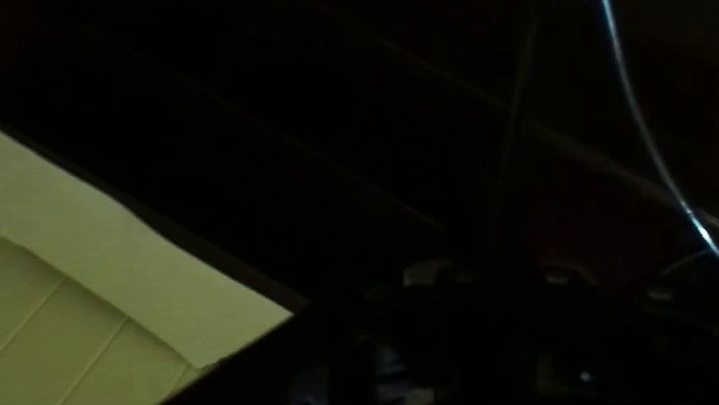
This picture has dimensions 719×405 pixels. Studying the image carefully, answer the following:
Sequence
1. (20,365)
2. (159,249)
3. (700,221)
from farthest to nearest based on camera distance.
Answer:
1. (20,365)
2. (700,221)
3. (159,249)

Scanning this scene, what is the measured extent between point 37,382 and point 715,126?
2.129 feet

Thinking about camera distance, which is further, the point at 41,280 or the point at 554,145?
the point at 41,280

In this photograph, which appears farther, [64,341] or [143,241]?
[64,341]

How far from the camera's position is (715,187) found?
51.3 centimetres

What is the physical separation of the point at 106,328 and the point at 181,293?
20.7cm

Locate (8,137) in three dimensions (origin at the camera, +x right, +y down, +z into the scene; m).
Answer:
(-0.229, -0.043, 0.408)

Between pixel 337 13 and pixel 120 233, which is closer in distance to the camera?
pixel 120 233

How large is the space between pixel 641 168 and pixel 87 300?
1.825ft

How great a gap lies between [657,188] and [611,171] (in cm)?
4.1

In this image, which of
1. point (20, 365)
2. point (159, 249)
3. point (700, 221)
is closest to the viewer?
point (159, 249)

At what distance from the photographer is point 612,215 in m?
0.557

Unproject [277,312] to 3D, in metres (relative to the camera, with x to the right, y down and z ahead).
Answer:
(-0.055, 0.074, 0.426)

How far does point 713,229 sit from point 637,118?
0.135m

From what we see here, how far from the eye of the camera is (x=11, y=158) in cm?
43.6

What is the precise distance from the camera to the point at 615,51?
45.1cm

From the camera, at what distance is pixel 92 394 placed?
0.630 meters

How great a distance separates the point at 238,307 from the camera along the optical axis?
459 millimetres

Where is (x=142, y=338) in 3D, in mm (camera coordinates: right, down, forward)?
(-225, 140, 657)

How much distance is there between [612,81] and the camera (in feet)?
1.571

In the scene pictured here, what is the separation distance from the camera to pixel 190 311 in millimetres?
520

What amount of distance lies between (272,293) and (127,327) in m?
0.311

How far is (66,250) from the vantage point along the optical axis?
55.3cm
